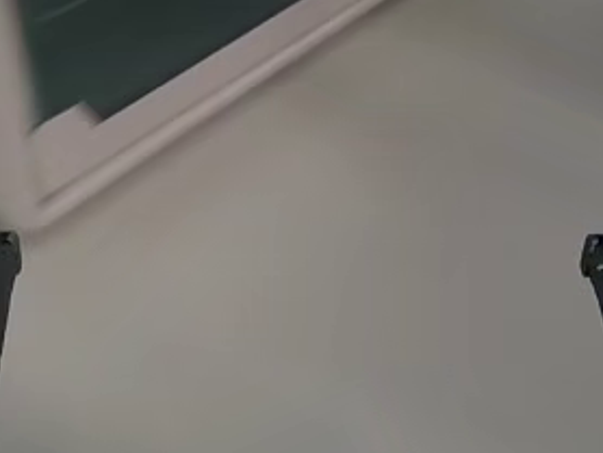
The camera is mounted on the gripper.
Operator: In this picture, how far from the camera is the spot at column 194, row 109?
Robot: 12.3 inches
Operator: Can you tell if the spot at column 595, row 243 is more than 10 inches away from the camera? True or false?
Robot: False
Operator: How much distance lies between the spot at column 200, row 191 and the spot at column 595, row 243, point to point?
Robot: 8.6 inches
